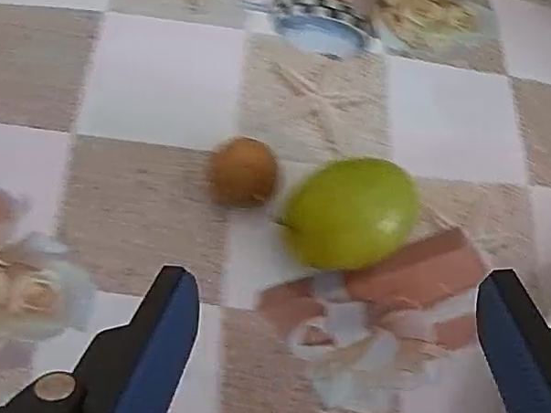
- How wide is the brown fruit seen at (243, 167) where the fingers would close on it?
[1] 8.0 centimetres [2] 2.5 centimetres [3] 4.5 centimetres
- [2]
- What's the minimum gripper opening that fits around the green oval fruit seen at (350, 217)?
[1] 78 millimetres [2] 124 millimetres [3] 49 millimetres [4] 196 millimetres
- [3]
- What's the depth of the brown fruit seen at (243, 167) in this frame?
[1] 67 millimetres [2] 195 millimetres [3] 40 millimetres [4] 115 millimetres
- [2]
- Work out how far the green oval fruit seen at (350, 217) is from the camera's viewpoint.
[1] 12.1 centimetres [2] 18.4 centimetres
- [2]
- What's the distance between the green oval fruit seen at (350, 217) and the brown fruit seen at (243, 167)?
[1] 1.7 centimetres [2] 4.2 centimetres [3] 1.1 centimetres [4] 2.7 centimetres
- [2]
